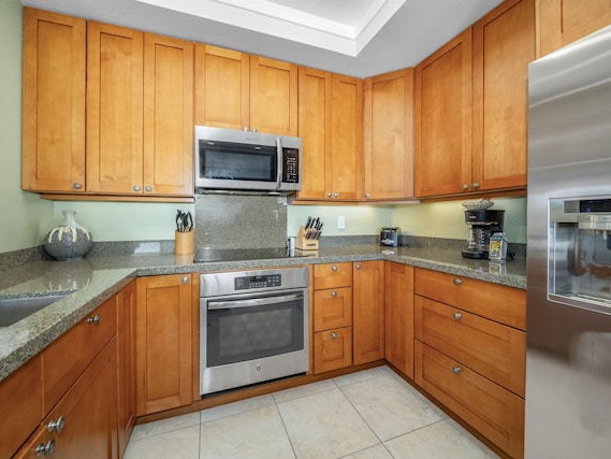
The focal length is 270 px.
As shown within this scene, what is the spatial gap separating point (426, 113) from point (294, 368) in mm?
2071

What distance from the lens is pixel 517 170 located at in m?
1.49

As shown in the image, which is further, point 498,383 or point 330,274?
point 330,274

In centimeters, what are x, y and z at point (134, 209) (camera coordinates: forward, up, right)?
(197, 15, -127)

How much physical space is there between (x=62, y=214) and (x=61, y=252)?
376mm

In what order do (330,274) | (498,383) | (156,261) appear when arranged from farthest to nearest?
1. (330,274)
2. (156,261)
3. (498,383)

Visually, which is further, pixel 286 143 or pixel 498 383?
pixel 286 143

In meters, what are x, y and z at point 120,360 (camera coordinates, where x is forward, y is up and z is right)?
(1.22, -0.60, -0.85)

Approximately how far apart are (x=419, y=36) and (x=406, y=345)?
208cm

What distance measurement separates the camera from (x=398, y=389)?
1.89 meters

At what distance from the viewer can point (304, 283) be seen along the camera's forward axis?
1829mm

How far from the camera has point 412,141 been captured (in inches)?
85.1

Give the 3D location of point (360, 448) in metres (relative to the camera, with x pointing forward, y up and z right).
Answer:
(1.40, -1.13, 0.28)

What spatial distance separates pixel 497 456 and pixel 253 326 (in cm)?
142

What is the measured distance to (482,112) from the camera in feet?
5.45

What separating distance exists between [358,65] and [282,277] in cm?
172

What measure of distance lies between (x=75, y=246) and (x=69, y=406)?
120cm

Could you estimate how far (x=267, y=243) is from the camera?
231 centimetres

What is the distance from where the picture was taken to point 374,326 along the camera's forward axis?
82.0 inches

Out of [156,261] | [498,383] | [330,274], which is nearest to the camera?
[498,383]

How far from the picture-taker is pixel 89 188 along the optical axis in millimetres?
1622

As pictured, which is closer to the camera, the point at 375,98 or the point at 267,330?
the point at 267,330

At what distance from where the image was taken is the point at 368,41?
1850mm
